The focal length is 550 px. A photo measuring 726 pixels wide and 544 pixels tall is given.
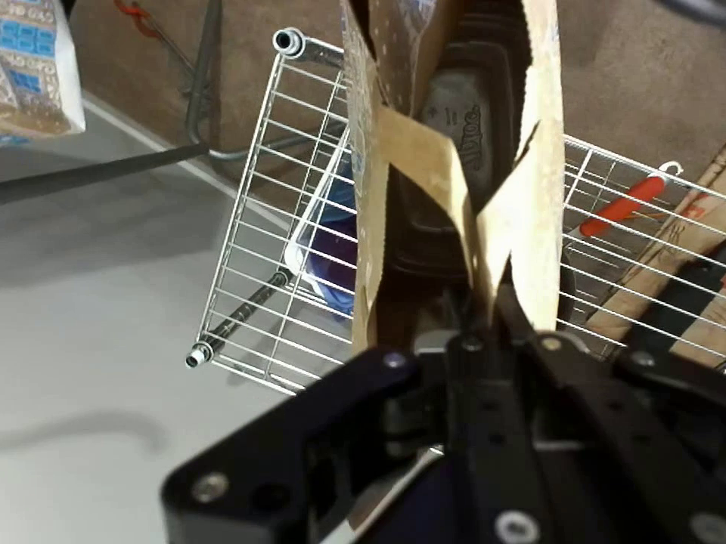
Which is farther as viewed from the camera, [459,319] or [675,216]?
[675,216]

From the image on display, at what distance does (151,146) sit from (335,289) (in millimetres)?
1042

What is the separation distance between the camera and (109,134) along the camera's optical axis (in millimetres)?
1541

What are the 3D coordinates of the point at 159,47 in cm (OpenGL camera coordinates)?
(-57.1, 63.3, -158.8)

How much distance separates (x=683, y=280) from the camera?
83.0 cm

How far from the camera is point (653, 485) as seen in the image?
0.08m

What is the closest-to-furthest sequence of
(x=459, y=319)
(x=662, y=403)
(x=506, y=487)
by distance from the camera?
(x=506, y=487), (x=662, y=403), (x=459, y=319)

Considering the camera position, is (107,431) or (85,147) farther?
(85,147)

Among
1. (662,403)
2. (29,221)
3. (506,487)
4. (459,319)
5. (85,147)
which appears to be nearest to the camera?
(506,487)

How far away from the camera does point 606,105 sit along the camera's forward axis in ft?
4.68

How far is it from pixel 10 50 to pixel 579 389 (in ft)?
2.02

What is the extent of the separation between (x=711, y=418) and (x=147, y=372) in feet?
2.63

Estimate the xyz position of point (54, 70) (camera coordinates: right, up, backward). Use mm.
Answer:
(-310, 203, -570)

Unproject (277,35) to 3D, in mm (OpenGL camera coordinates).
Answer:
(-82, 230, -543)

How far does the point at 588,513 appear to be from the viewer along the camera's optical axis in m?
0.08

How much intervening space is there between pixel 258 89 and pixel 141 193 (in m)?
0.48

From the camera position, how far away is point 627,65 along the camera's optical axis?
54.85 inches

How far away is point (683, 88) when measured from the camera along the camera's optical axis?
4.537ft

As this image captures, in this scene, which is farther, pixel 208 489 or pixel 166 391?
pixel 166 391

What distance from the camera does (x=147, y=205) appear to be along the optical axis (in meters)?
1.26

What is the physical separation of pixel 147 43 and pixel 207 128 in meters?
0.28

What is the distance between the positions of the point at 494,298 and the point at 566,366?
3.7 centimetres

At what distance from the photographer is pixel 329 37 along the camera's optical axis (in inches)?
59.22
